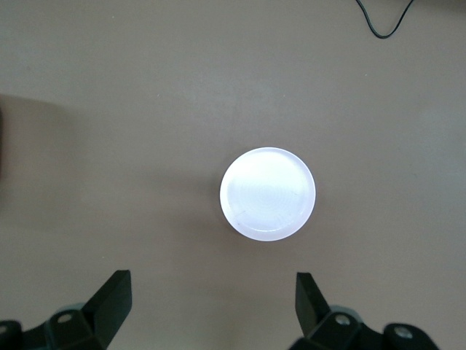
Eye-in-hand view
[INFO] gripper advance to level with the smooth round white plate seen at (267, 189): 39.2 cm
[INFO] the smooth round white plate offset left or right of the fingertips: right by 7.9 cm
